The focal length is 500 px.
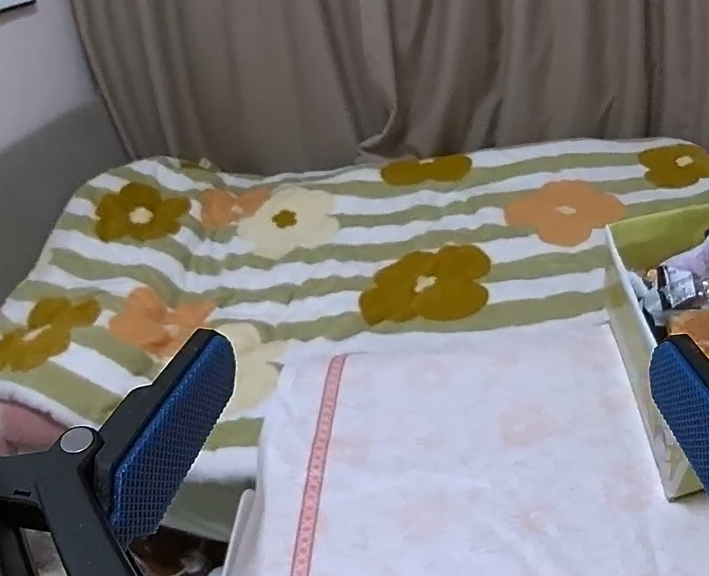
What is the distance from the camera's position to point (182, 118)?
1675 mm

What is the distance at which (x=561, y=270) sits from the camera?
3.159 feet

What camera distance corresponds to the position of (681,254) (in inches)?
19.90

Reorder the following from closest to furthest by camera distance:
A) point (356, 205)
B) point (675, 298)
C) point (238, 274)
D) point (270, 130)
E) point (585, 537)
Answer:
point (585, 537) → point (675, 298) → point (238, 274) → point (356, 205) → point (270, 130)

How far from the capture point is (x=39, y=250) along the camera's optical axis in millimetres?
1217

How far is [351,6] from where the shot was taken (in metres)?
1.351

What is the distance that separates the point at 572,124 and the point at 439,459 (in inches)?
53.25

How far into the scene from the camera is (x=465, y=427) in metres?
0.509

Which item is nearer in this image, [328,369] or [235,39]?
[328,369]

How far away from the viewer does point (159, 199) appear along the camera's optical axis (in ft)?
4.659

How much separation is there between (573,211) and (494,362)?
687mm

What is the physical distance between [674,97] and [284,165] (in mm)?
1393

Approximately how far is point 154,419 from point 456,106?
155.6 centimetres

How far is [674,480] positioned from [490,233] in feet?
2.706

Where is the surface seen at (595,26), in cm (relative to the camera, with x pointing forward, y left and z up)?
(124.4, -73.3, 79.8)

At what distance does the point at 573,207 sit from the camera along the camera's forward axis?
1.108 meters

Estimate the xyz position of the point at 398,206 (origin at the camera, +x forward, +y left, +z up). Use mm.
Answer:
(1300, -117, 217)

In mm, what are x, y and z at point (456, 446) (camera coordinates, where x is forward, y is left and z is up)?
(492, -99, -168)

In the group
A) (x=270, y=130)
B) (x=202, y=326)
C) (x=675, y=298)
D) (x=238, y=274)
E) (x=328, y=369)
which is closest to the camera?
(x=675, y=298)

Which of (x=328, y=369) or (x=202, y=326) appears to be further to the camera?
(x=202, y=326)

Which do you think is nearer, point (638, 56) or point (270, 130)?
point (638, 56)

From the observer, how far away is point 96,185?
1393 millimetres

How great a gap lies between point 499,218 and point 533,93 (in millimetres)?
571
